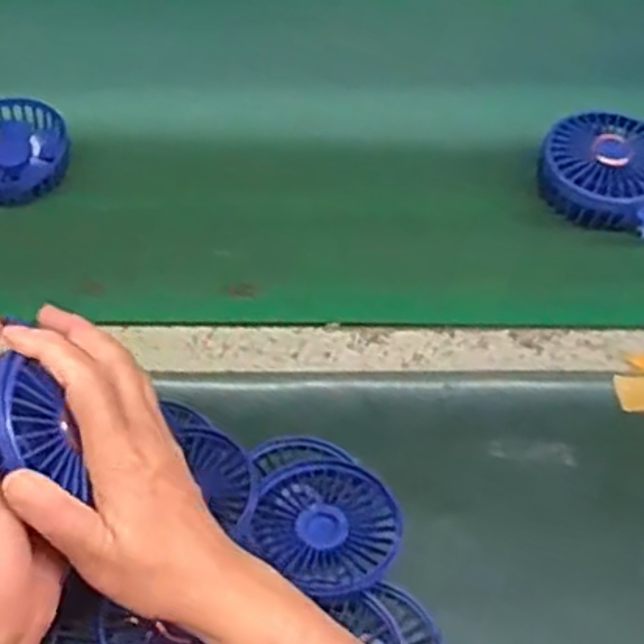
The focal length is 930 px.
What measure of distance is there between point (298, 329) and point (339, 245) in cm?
9.4

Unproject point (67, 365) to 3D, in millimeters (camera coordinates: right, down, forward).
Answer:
(-115, 20, 409)

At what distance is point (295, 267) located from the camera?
0.68 metres

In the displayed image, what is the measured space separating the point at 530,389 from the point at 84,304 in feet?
0.98

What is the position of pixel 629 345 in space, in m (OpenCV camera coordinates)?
(0.194, 0.015, 0.626)

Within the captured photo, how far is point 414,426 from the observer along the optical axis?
1.901 feet

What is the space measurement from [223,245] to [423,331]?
0.510 ft

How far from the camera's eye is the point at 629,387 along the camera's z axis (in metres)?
0.61

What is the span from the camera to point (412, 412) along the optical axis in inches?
23.00

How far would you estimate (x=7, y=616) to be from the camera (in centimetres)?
38.3

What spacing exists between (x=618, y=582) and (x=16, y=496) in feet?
1.15

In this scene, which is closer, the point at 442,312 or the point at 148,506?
the point at 148,506

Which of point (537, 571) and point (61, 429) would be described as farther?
point (537, 571)

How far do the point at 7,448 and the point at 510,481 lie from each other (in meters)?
0.31

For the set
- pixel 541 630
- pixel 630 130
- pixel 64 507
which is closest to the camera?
pixel 64 507

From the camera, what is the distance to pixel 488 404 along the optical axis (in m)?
0.59

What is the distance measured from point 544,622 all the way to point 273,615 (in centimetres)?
19.5

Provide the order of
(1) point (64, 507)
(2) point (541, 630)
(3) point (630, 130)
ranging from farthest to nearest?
(3) point (630, 130) → (2) point (541, 630) → (1) point (64, 507)

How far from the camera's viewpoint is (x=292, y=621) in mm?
420

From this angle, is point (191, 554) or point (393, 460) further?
point (393, 460)

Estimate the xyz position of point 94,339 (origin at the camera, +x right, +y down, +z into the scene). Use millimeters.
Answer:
(-114, 9, 452)

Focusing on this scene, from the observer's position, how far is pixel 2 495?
14.79 inches

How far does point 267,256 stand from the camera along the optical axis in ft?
2.21
